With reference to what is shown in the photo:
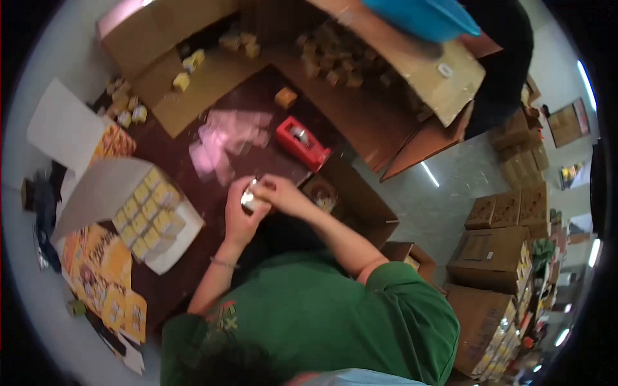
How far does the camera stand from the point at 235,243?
359mm

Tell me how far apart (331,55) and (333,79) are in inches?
4.62

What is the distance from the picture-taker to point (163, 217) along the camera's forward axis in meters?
0.372

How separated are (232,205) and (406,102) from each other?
26.85 inches

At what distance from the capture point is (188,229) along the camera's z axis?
0.437 metres

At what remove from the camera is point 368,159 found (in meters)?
0.572

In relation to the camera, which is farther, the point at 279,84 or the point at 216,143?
the point at 279,84

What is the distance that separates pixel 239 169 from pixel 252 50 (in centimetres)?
43.0

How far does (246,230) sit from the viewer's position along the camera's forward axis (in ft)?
1.166

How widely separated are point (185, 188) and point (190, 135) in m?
0.164

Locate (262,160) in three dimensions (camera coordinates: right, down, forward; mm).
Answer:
(-113, -76, 531)

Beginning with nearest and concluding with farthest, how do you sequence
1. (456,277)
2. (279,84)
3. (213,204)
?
(213,204), (279,84), (456,277)

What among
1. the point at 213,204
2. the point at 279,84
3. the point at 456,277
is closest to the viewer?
the point at 213,204

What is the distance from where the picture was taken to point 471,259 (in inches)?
37.90

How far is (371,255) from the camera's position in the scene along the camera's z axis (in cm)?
41.7

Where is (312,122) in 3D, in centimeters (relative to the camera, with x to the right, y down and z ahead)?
(2.7, -20.5, 59.1)

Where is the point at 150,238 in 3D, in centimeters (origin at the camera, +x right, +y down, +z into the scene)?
(-36.6, 11.7, 35.4)

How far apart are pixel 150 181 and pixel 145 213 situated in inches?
3.13

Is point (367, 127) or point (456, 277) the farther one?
point (456, 277)

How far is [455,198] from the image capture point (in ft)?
4.869

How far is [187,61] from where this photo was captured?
0.481 m

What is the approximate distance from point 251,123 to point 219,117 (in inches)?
4.08
